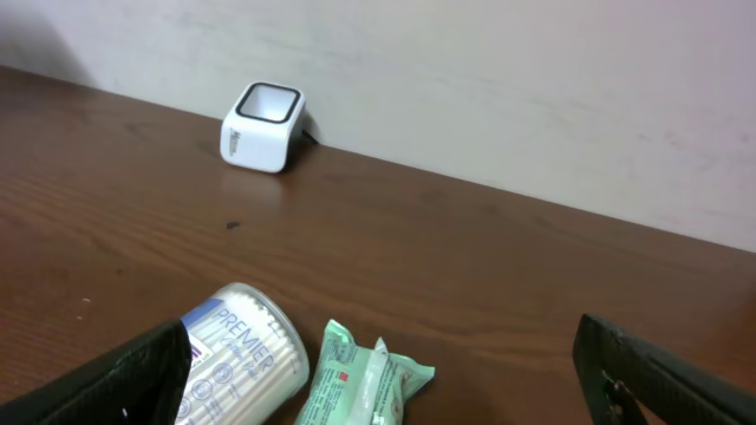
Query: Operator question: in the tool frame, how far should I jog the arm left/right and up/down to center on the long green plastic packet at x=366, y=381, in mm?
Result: Left by 5mm, then down by 124mm
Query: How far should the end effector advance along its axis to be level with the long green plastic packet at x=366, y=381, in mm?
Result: Approx. 100mm
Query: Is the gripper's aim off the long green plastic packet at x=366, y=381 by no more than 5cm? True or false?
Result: False
